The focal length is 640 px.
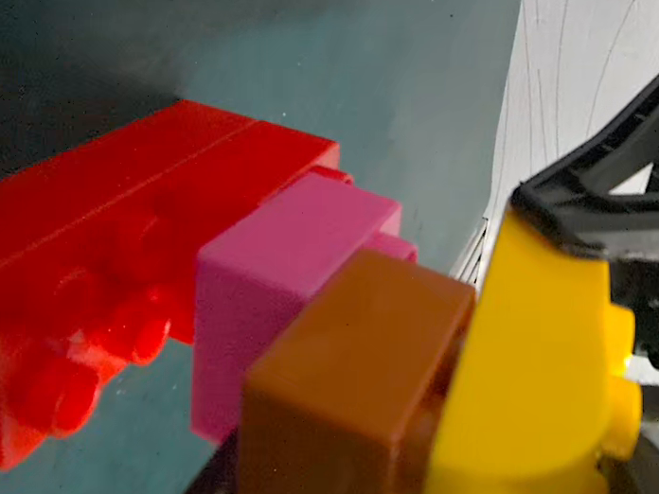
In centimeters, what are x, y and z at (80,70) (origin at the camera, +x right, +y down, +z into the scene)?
(-4.3, -3.0, 11.7)

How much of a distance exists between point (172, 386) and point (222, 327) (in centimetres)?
8.6

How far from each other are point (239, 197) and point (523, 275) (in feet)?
0.164

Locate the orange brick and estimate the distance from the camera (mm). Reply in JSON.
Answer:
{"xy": [347, 419], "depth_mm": 76}

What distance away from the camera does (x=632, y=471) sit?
0.278 feet

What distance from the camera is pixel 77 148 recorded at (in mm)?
123

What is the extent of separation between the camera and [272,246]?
4.10 inches

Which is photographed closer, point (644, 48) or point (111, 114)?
point (111, 114)

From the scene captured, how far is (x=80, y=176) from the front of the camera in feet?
0.380

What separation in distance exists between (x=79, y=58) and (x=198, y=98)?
3.8 centimetres

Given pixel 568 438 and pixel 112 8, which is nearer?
pixel 568 438

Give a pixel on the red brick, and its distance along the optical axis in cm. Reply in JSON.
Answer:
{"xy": [51, 292], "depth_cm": 10.3}

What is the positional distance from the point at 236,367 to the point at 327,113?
0.432ft

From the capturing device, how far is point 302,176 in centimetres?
12.4

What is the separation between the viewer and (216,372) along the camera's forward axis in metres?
0.108

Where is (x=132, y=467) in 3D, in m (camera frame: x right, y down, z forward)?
(-0.045, 0.047, 0.178)

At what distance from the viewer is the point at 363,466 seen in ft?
0.253

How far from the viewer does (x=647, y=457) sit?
3.47 inches
